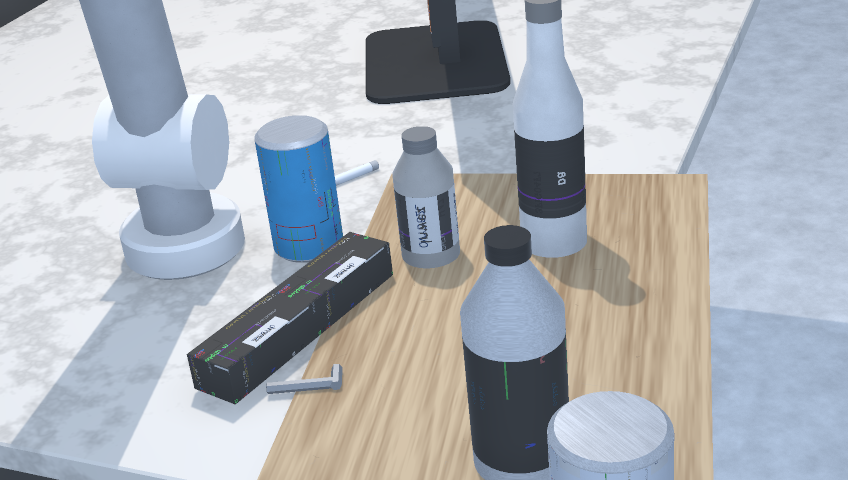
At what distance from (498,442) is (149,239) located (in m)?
0.45

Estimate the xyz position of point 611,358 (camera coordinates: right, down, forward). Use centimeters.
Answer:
(14.6, 9.2, 97.9)

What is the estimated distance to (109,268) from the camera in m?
1.18

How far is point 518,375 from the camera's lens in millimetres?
809

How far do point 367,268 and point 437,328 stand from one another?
0.288 ft

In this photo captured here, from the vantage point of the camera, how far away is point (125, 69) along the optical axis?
3.460 feet

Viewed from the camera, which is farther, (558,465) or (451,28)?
(451,28)

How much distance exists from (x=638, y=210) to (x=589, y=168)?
0.10 meters

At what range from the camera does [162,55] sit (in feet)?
3.49

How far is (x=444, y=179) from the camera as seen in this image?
1.08 meters

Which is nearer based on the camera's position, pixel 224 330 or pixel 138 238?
pixel 224 330

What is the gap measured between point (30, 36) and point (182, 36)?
0.762 feet

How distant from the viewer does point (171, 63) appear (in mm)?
1075

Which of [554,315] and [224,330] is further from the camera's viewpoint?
[224,330]

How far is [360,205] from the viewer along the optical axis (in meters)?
1.24

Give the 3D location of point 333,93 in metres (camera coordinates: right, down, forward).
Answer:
(-0.108, -0.174, 1.490)

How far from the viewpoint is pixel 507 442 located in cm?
83.8
